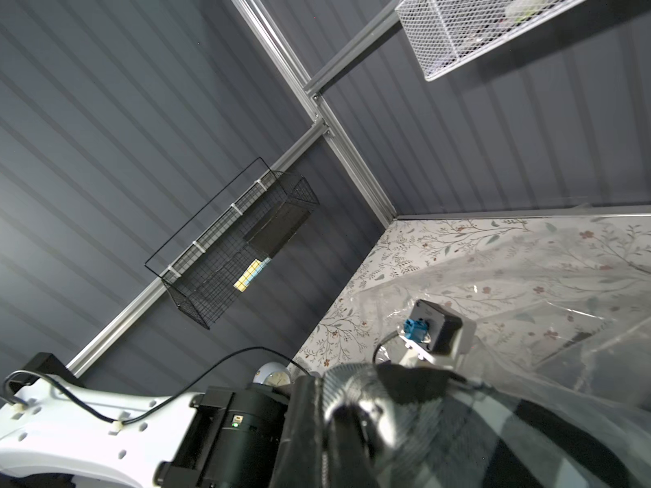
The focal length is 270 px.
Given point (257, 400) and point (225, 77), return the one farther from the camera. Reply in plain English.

Point (225, 77) is further.

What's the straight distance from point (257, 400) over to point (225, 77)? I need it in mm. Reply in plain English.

I'd say 721mm.

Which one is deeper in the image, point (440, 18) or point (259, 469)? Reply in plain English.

Farther: point (440, 18)

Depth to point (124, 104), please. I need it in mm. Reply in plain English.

Around 595mm.

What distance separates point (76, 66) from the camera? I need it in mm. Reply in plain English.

Somewhere near 554mm.

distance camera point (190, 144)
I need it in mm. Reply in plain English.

Somewhere near 658mm.

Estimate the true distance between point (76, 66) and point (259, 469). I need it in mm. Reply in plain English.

Approximately 784mm.

